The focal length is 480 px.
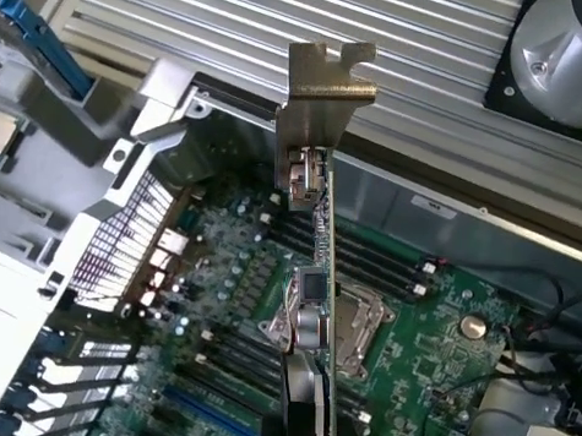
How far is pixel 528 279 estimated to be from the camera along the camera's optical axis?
355 mm

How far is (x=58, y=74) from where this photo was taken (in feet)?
1.427

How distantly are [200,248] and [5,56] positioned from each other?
256 mm

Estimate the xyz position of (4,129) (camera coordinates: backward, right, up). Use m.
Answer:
(-0.493, -0.299, 0.092)

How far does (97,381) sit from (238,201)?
20.0 cm

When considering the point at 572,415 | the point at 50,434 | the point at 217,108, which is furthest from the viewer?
the point at 572,415

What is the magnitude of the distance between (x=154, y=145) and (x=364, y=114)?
244mm

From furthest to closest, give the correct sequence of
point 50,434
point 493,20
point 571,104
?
point 493,20 → point 571,104 → point 50,434

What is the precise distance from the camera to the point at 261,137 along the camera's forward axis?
1.192 ft

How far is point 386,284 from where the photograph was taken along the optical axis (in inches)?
16.59

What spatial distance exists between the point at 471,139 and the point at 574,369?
0.747 ft

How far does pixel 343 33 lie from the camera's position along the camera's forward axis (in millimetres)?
523

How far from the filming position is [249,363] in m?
0.410

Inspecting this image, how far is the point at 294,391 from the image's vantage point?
0.407 ft

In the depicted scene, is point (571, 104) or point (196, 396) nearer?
point (196, 396)

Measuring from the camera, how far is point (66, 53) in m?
0.430

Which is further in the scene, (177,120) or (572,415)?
(572,415)

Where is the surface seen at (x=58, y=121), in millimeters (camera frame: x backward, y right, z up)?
(-413, -201, 83)

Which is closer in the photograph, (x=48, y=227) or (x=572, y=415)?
(x=572, y=415)

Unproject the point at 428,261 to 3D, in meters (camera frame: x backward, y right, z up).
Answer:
(-0.415, 0.117, -0.038)

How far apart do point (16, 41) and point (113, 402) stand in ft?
1.040

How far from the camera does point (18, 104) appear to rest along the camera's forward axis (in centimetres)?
36.2

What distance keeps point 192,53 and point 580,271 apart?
16.60 inches
